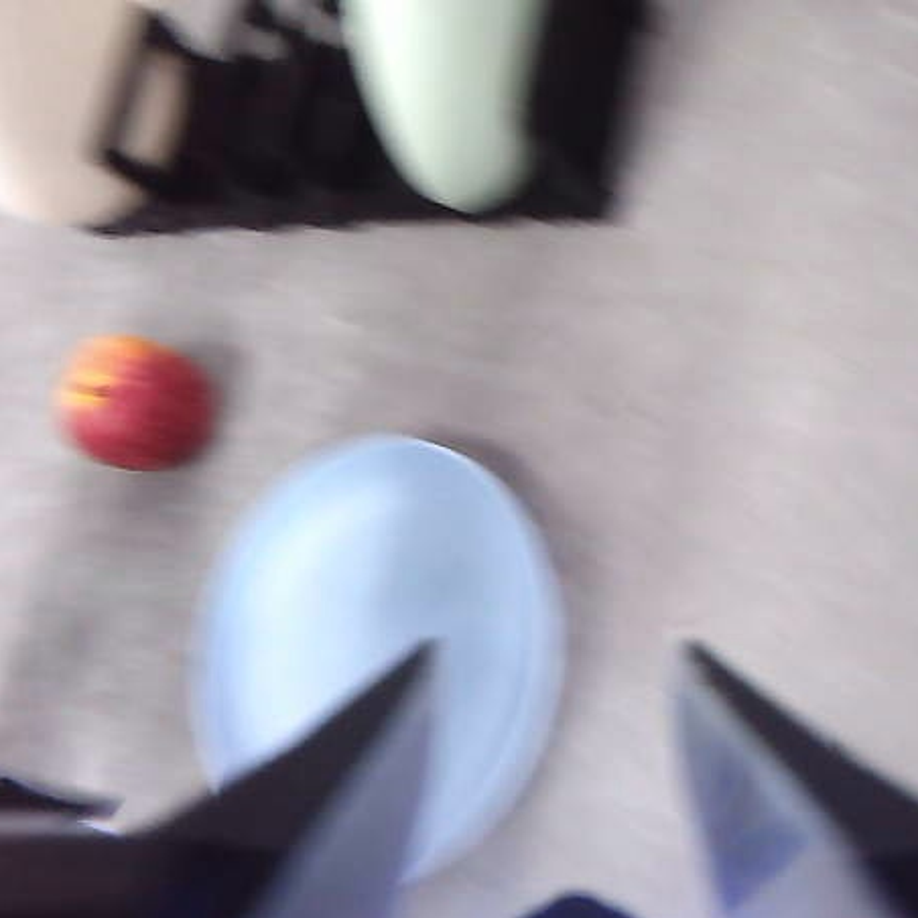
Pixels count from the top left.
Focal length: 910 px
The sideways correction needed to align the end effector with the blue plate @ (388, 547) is 8.8 centimeters left.
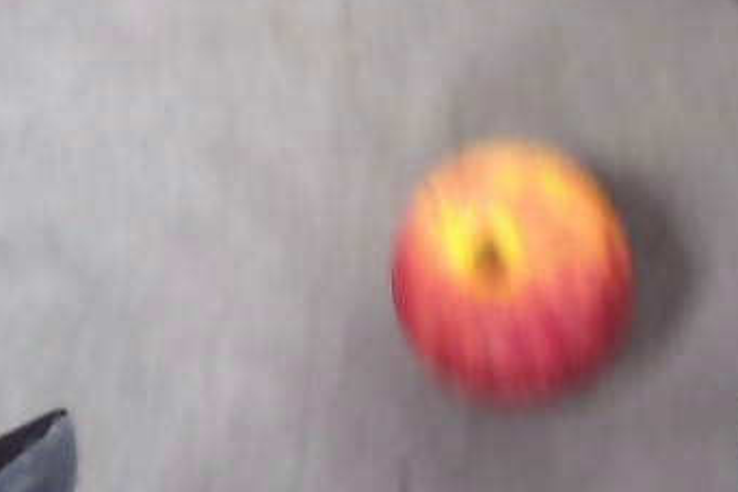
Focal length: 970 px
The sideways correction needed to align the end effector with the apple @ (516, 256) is 2.6 centimeters right.
